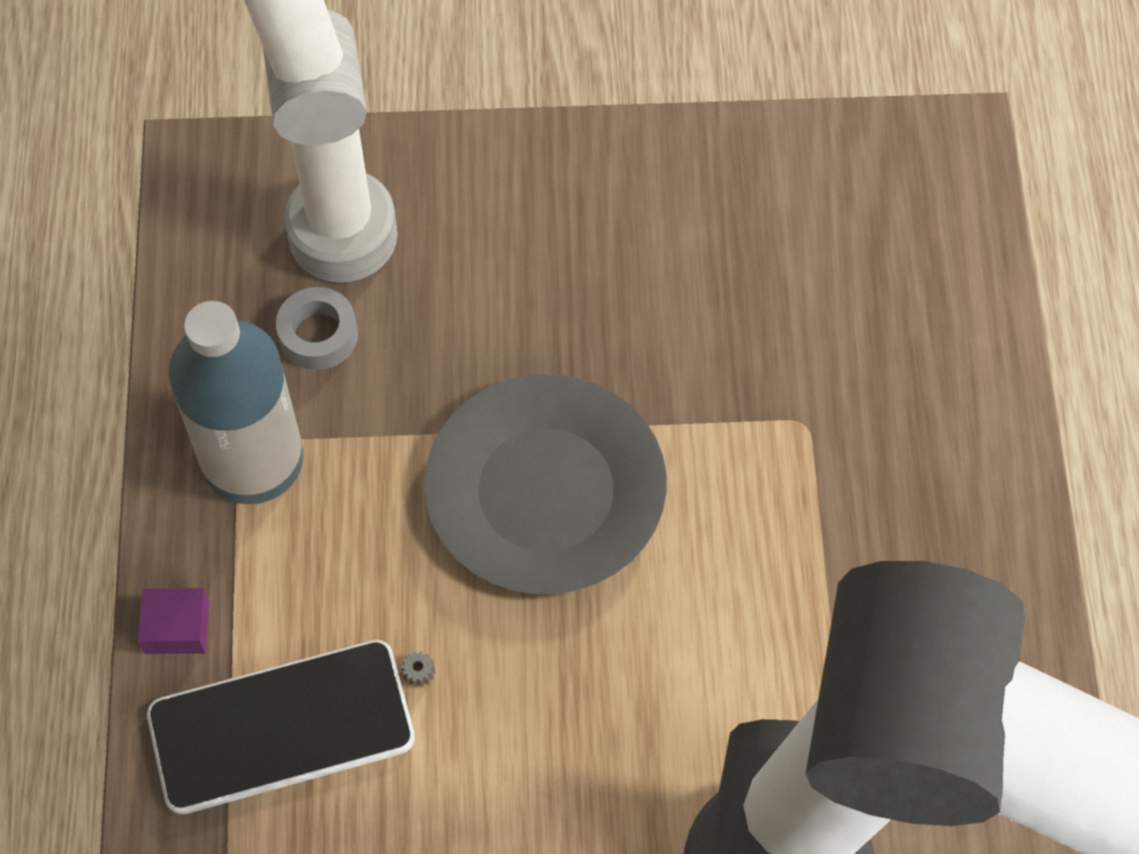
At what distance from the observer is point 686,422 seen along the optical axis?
1.439m

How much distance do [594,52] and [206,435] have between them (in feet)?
3.974

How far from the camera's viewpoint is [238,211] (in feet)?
4.960

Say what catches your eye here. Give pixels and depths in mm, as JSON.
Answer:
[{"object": "bottle", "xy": [235, 405], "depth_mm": 1296}]

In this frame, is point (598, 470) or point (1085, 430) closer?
point (598, 470)

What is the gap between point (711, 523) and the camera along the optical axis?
140.5 cm

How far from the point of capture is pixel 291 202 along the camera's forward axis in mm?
1474

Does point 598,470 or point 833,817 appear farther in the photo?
point 598,470

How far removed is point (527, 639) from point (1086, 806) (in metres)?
0.483

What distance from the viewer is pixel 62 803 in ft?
6.743

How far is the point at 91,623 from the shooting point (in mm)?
2135

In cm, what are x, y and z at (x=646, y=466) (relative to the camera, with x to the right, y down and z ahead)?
(5.0, 2.5, 140.8)

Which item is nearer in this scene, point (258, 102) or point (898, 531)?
point (898, 531)

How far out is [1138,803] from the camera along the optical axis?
37.86 inches

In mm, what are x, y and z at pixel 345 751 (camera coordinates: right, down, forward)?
(-137, 197, 1330)

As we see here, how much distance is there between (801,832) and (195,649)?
1.444 ft

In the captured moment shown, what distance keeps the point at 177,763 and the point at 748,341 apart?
0.465 metres

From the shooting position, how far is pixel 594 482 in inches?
55.65
